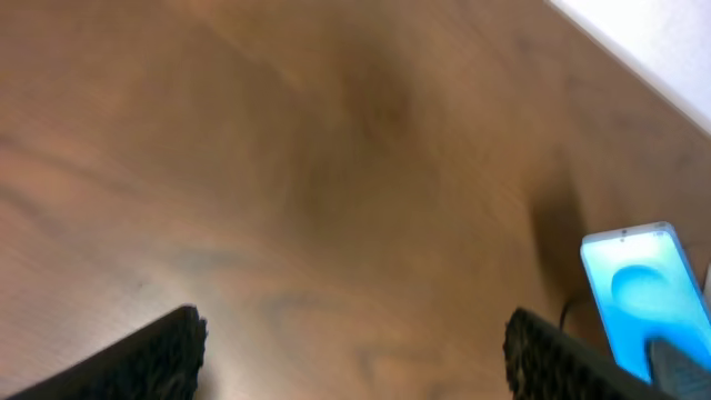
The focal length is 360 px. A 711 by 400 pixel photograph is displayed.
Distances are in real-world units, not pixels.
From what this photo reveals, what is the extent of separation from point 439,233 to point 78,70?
40.3cm

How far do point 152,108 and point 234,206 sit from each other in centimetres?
12.4

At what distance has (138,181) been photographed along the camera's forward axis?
1.115ft

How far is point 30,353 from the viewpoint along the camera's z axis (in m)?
0.302

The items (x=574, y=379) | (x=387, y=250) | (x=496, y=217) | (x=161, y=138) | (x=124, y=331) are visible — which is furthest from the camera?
(x=496, y=217)

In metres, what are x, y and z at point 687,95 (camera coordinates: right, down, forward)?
(0.528, -0.170, 0.574)

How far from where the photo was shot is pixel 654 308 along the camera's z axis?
29.3 cm

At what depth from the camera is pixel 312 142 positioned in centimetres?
39.3

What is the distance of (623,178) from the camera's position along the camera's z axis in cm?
51.8

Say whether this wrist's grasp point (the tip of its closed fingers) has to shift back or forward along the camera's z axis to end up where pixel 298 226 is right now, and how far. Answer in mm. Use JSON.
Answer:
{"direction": "forward", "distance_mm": 283}

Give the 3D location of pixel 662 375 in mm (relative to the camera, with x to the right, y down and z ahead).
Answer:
(231, 133, 272)

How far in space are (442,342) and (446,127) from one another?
25.4 centimetres

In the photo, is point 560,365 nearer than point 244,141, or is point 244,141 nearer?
point 560,365

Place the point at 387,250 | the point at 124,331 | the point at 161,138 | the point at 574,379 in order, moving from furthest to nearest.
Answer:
the point at 387,250
the point at 161,138
the point at 124,331
the point at 574,379

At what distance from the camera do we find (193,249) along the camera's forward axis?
13.67 inches

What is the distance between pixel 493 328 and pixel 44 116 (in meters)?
0.512

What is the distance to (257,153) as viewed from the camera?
14.76 inches

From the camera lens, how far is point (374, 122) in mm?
417

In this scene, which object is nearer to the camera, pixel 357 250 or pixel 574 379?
pixel 574 379

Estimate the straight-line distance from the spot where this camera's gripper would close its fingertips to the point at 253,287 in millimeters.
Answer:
288

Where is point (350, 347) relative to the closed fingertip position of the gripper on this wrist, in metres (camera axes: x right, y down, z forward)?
(-0.007, 0.120, 0.282)

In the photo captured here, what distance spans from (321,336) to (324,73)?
0.285 metres

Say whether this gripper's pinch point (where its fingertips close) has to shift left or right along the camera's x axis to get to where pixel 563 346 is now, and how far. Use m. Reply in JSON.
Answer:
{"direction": "right", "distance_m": 0.042}

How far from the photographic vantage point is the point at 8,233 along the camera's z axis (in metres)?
0.307

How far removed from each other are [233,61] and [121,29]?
4.24 inches

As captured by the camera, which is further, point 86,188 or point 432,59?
point 432,59

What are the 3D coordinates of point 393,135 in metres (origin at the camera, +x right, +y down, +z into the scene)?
(0.041, -0.076, 0.422)
